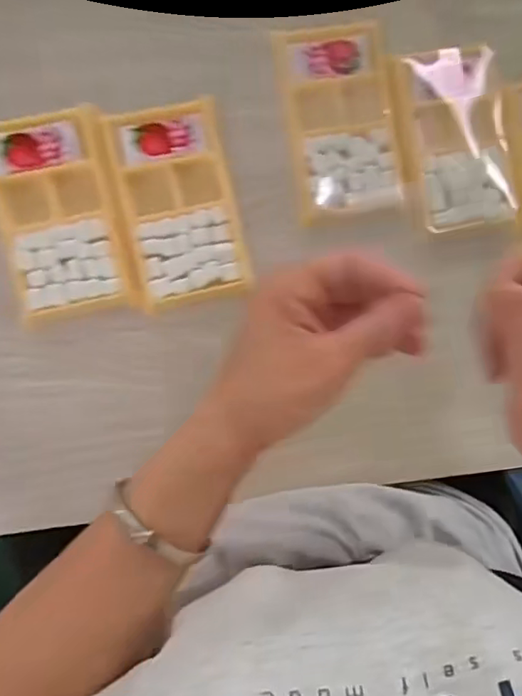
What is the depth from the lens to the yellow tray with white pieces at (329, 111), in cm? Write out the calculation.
Edge pixels: (323, 26), (356, 214)
Actual span across the line of sight ≈ 13.4 cm
Apparent span = sqrt((356 - 323)^2 + (214 - 26)^2) = 191 px
Focal length ≈ 560 px
Depth = focal length * actual span / apparent span = 560 * 13.4 / 191 = 39.3 cm
